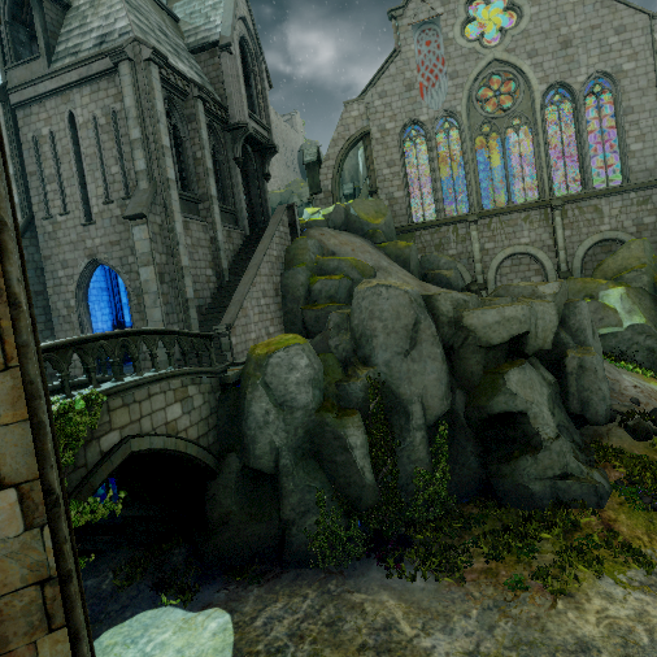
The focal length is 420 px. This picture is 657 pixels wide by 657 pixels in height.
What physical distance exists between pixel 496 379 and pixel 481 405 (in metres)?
1.03

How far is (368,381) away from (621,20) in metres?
27.3

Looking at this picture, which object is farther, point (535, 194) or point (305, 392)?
point (535, 194)

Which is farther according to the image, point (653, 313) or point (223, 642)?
point (653, 313)

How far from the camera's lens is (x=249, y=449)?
12.6 metres

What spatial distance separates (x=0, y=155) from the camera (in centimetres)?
371

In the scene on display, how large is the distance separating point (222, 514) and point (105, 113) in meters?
15.9

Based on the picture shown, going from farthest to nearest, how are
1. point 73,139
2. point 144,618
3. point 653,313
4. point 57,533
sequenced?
1. point 653,313
2. point 73,139
3. point 144,618
4. point 57,533

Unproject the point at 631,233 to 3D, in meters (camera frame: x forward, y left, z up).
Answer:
(25.04, -18.13, 5.72)

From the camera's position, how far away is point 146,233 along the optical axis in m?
15.3

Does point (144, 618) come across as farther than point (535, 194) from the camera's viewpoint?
No

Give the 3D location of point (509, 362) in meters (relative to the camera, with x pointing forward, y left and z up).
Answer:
(15.21, -6.56, -1.24)

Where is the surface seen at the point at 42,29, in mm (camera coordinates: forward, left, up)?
(16568, 11764, 12289)

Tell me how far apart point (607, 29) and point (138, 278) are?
97.6 ft

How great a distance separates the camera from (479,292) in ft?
86.4

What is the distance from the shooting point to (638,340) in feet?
69.6

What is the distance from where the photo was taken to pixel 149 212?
1540 cm

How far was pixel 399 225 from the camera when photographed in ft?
94.6

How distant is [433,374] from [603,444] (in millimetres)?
7037

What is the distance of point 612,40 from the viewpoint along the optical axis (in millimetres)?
24354

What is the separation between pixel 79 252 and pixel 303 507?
14.0m

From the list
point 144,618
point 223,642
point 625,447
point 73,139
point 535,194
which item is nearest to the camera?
point 223,642

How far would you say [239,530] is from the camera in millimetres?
12623
